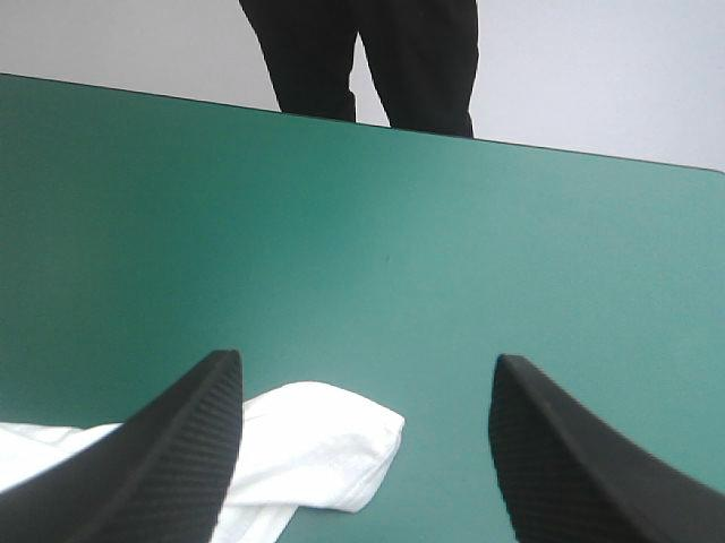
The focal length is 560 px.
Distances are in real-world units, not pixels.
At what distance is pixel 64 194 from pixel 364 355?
0.963 ft

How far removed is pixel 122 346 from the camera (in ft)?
1.37

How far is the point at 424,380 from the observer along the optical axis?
1.342ft

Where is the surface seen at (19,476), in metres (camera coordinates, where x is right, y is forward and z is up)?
(-0.224, 0.369, -0.152)

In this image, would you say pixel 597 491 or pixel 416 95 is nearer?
pixel 597 491

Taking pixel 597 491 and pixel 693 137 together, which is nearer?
pixel 597 491

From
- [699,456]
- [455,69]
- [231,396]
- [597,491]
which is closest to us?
[597,491]

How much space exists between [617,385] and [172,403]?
0.39 meters

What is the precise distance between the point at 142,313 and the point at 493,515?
289mm

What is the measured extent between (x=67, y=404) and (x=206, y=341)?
0.10 meters

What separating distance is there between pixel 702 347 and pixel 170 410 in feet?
1.46

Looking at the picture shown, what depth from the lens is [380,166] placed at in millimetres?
505

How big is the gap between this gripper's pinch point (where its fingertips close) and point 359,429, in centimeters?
27.9

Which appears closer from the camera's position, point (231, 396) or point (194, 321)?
point (231, 396)

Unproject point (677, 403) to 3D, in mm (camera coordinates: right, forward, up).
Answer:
(227, 405, -114)

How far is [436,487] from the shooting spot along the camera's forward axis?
1.227ft

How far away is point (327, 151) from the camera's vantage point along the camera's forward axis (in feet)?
1.68

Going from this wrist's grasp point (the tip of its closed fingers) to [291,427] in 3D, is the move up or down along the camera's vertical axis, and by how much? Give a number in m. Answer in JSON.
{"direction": "down", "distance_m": 0.093}

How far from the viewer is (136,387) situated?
1.320 ft

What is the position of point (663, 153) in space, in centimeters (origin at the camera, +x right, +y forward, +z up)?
(77.6, 145.3, 23.7)

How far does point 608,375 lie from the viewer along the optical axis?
1.359 ft

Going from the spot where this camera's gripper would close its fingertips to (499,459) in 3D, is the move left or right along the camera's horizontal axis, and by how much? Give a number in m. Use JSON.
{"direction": "right", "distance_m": 0.027}

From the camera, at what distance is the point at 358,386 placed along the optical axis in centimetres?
40.5

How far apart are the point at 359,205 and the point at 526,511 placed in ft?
1.29

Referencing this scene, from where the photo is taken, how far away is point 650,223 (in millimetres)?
480

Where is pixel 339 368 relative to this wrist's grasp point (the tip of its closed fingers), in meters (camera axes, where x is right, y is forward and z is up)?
(-0.018, 0.289, -0.059)

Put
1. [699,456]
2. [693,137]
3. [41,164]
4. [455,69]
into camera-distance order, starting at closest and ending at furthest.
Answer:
[699,456] < [41,164] < [455,69] < [693,137]
